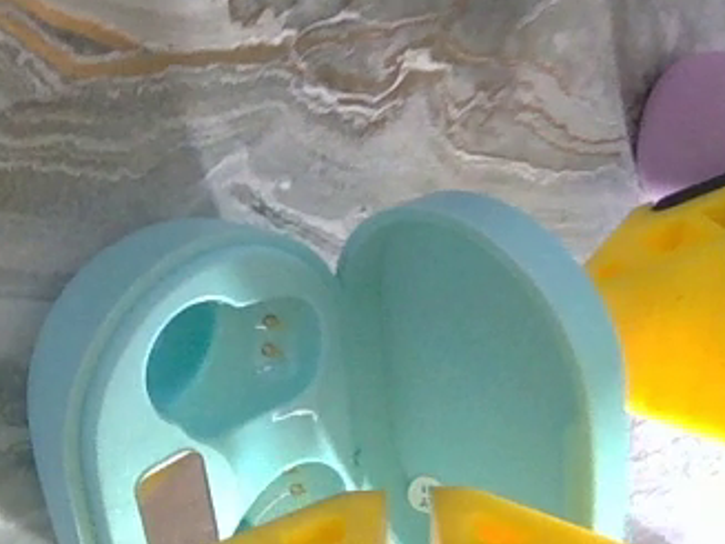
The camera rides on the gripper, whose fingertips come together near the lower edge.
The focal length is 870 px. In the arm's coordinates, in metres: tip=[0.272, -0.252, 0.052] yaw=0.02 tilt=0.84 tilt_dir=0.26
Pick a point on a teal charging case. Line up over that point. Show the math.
Teal charging case: at (453, 360)
Going straight down, the gripper lands at: (274, 461)
Error right in the picture ≈ 0.016 m
Error up in the picture ≈ 0.013 m
Picture right, in the arm's axes = (cos(yaw), sin(yaw)) = (cos(0.02), sin(0.02)) = (1.000, 0.020)
Picture up, in the arm's axes = (-sin(yaw), cos(yaw)) = (-0.020, 1.000)
Move = error right × picture right + error up × picture up = 0.016 × (1.000, 0.020) + 0.013 × (-0.020, 1.000) = (0.016, 0.013) m
Goal = tip + move = (0.272, -0.252) + (0.016, 0.013) = (0.288, -0.239) m
Distance to move = √(0.016² + 0.013²) = 0.021 m
Already lined up (within 0.02 m)? 0.021 ≥ 0.02, so no
